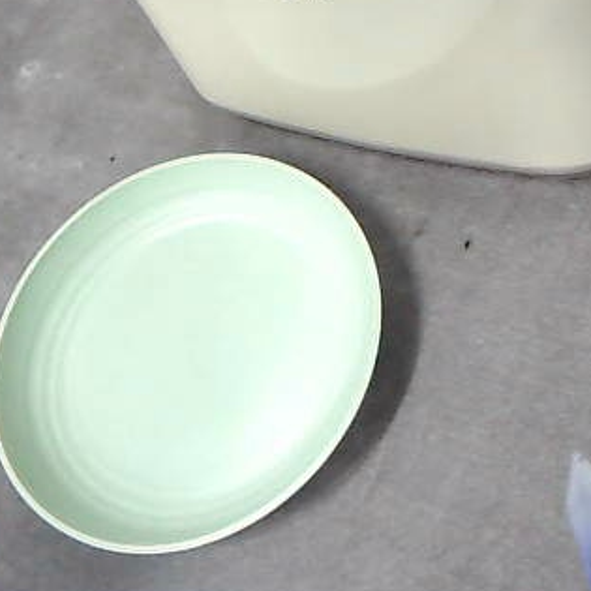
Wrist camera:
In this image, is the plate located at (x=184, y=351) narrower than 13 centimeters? no
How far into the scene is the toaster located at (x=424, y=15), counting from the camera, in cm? The toaster located at (x=424, y=15) sits about 30.5 centimeters away.
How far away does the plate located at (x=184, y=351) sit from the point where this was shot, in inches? 16.2 inches, roughly.
